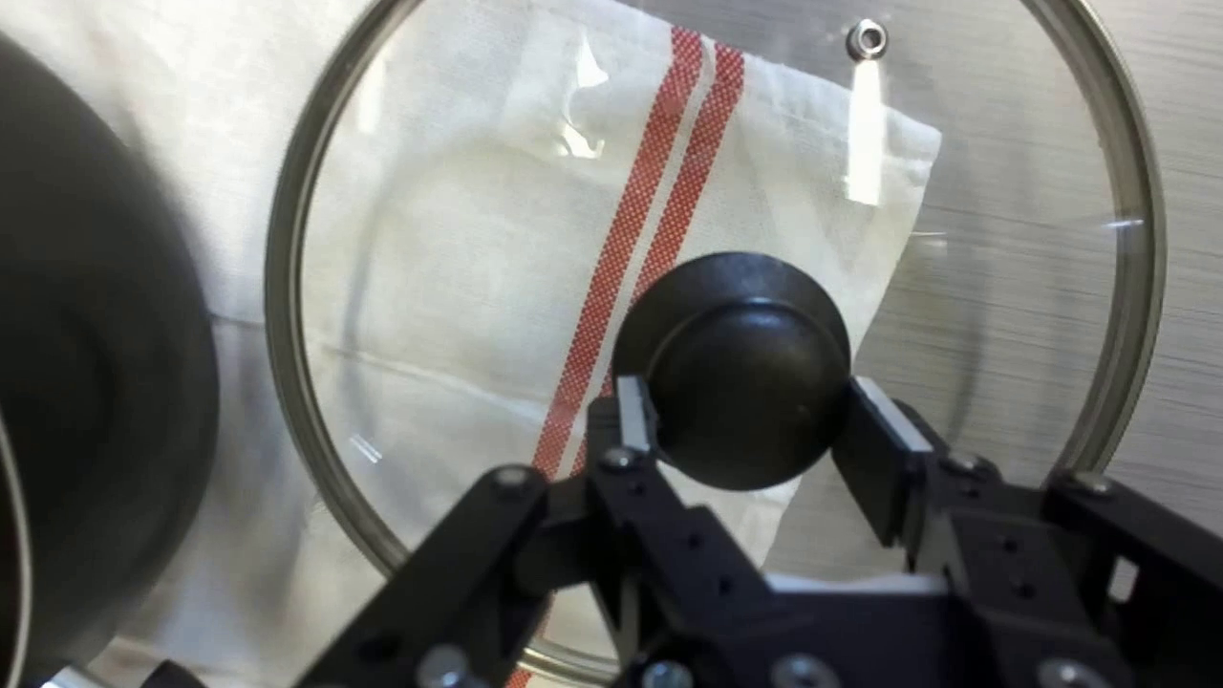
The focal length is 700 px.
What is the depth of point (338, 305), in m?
0.23
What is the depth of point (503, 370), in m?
0.24
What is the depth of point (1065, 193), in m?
0.22
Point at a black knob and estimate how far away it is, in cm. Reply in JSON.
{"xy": [751, 382], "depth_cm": 15.4}
